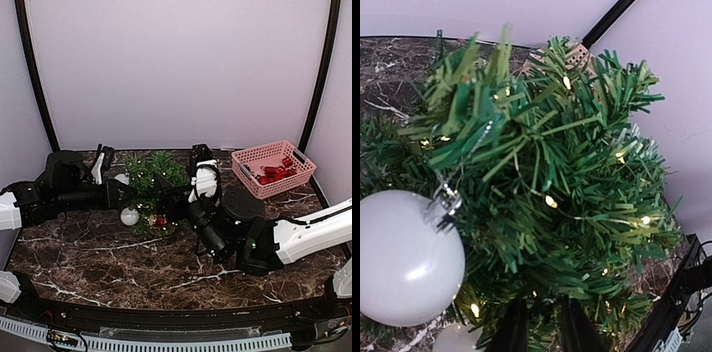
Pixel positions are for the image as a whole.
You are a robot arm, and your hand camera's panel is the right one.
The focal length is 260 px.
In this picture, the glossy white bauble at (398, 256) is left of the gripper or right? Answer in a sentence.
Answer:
To line up with the glossy white bauble at (398, 256), the gripper must shift left.
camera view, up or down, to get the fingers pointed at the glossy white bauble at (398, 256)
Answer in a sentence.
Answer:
In the camera picture, the vertical way to aim at the glossy white bauble at (398, 256) is up.
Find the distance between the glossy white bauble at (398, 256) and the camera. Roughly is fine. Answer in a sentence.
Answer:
As far as I can tell, the glossy white bauble at (398, 256) is 0.06 m from the camera.
